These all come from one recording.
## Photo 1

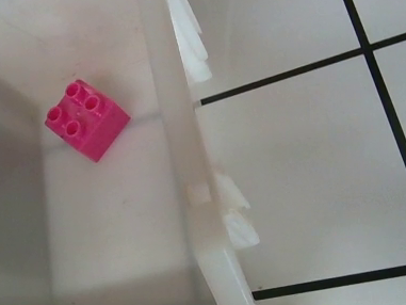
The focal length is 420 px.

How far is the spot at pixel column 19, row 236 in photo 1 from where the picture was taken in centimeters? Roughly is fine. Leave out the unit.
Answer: 21
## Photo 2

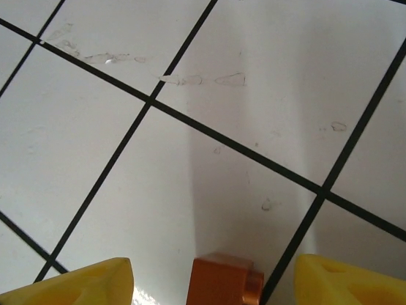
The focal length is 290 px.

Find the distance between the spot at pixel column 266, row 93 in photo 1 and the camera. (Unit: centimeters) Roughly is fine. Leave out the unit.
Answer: 22
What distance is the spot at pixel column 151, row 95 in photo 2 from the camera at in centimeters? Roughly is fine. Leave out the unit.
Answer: 16
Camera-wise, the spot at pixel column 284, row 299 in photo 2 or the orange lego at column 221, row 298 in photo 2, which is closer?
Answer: orange lego at column 221, row 298 in photo 2
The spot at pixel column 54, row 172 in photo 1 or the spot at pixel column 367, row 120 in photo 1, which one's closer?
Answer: spot at pixel column 367, row 120 in photo 1
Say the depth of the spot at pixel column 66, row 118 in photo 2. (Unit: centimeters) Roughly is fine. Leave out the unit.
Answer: 17
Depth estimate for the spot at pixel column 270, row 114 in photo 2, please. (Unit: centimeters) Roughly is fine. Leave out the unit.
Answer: 14
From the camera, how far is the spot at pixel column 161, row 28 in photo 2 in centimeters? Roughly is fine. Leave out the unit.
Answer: 17
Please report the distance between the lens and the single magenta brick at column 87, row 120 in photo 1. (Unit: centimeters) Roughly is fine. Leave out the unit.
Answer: 22
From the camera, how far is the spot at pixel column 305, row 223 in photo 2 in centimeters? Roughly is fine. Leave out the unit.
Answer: 12
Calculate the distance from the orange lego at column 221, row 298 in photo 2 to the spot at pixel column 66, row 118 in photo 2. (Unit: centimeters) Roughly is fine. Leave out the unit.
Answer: 13
